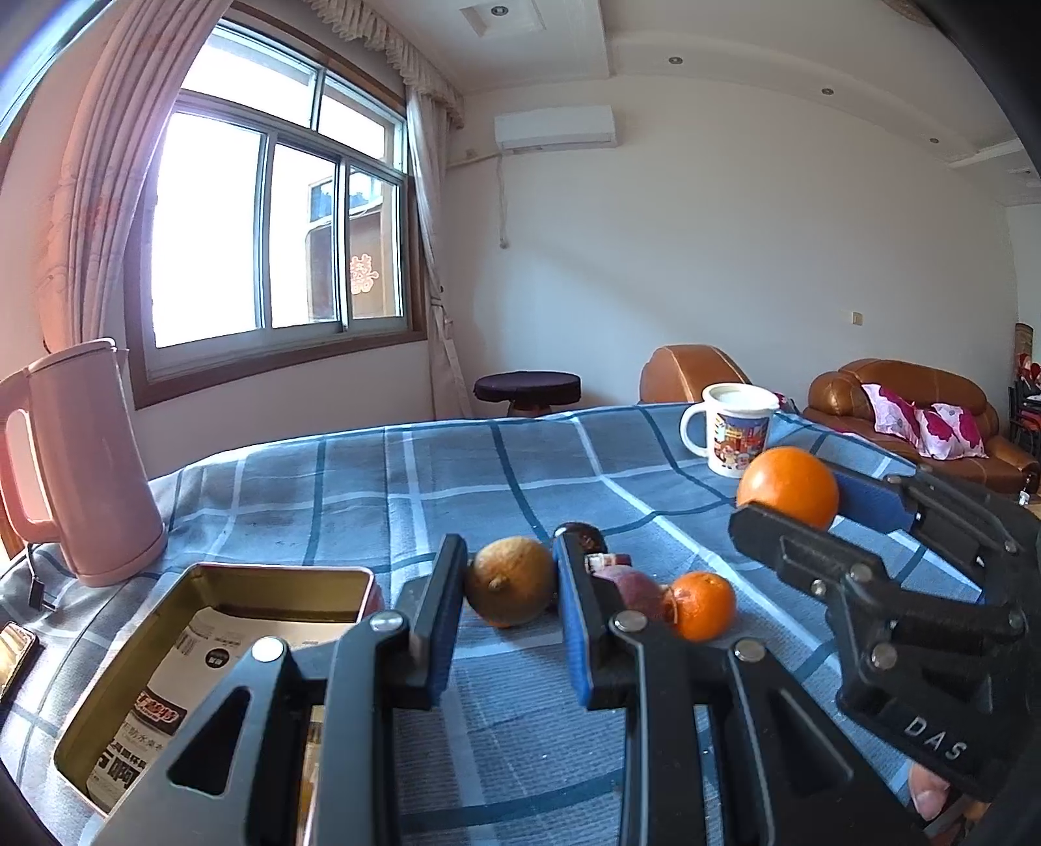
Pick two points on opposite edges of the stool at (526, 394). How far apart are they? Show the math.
True span ≈ 57.9 cm
Endpoints: (474, 394), (580, 394)
Apparent span = 580 - 474 = 106 px
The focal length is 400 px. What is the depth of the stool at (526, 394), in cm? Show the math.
Depth = focal length · true span / apparent span = 400 · 57.9 / 106 = 218.5 cm
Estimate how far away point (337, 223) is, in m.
1.560
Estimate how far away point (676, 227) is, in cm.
205.7
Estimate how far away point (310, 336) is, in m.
1.504
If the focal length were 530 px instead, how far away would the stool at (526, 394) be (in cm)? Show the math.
Depth = focal length · true span / apparent span = 530 · 57.9 / 106 = 289.5 cm
